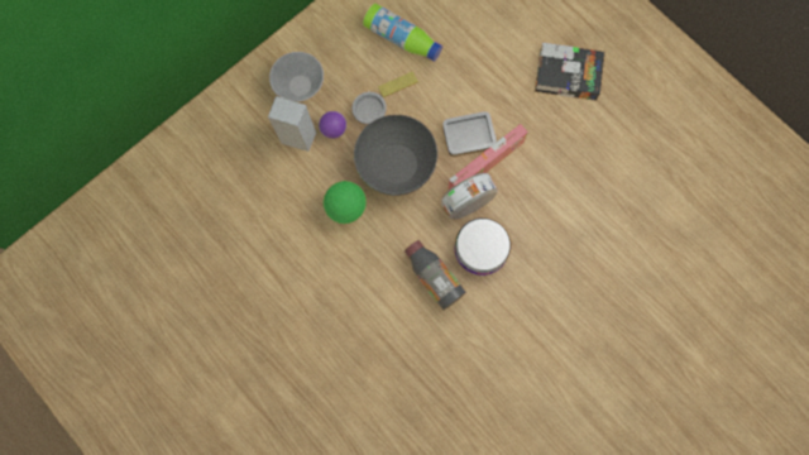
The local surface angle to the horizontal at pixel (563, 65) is 0°.
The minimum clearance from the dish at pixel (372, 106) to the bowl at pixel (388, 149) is 22 millimeters.
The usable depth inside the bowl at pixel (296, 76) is 36 millimeters.
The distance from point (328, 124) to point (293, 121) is 86 millimeters.
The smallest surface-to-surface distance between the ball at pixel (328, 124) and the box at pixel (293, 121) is 8 millimeters.
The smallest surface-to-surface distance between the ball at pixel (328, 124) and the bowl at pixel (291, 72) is 33 millimeters.
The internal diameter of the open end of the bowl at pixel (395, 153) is 127 millimeters.
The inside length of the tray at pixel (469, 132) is 65 millimeters.
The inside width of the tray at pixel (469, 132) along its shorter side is 49 millimeters.
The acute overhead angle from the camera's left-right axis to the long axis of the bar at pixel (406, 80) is 25°.
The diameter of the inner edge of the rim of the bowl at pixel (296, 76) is 82 millimeters.
